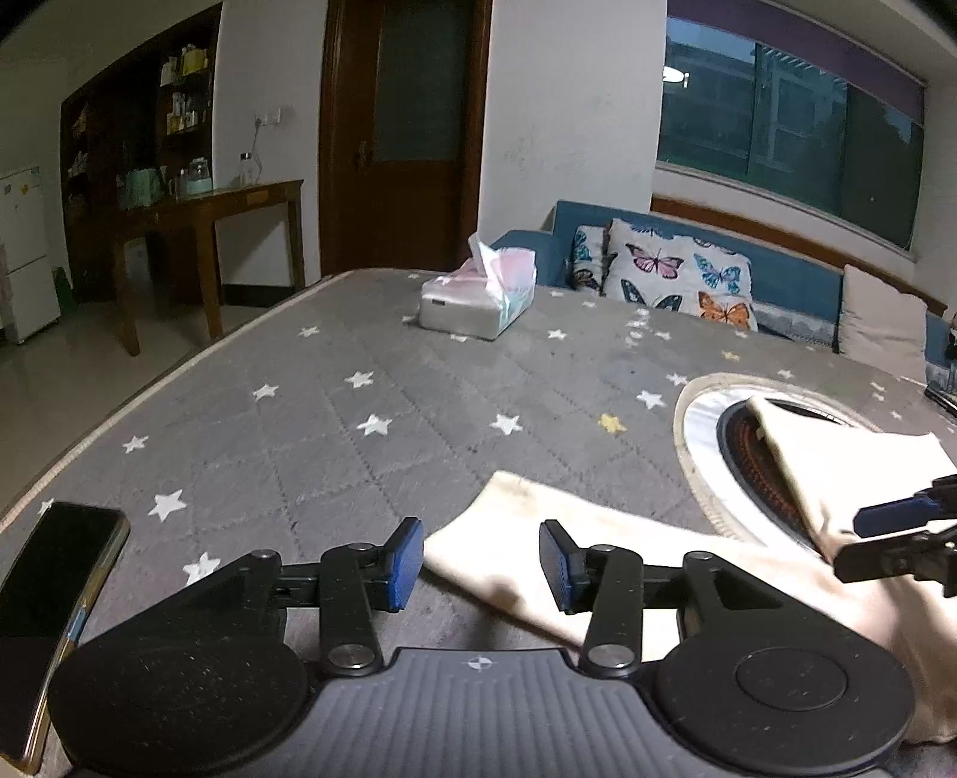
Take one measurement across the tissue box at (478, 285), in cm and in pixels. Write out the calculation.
Actual span: about 9.3 cm
Endpoints: (468, 337), (487, 245)
Span in the image = sqrt((487 - 468)^2 + (337 - 245)^2) = 94 px
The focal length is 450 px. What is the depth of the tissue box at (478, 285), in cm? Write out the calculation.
Distance = focal length * actual span / span in the image = 450 * 9.3 / 94 = 44.5 cm
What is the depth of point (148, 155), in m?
2.029
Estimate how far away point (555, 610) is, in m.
0.172
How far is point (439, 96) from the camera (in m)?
1.773
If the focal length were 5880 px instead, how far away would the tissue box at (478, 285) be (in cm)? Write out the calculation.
Distance = focal length * actual span / span in the image = 5880 * 9.3 / 94 = 581.7 cm
